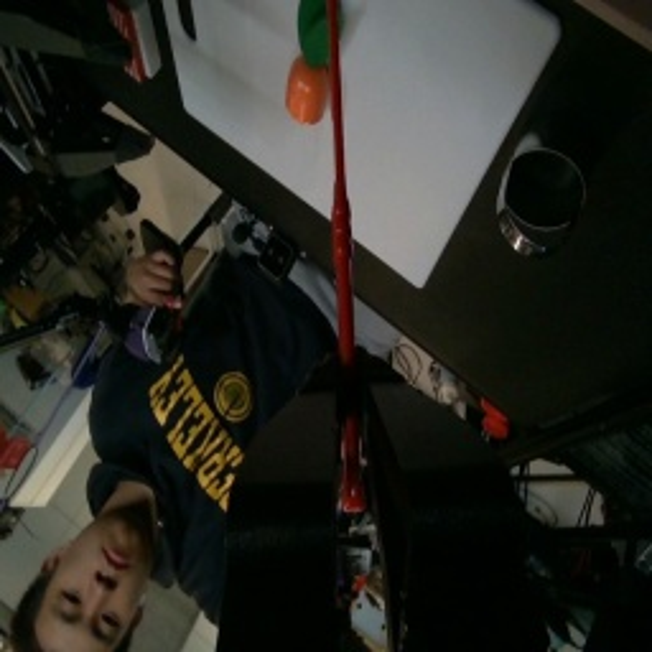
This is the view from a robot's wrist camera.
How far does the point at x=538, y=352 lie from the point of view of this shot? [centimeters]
43.2 centimeters.
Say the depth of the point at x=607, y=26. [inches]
Estimated at 9.1 inches.
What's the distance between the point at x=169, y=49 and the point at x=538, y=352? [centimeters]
~54.6 centimeters
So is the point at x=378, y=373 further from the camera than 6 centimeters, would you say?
yes
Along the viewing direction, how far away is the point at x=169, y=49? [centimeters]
Looks like 53.7 centimeters.
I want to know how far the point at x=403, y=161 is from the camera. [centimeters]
It's 39.1 centimeters away.
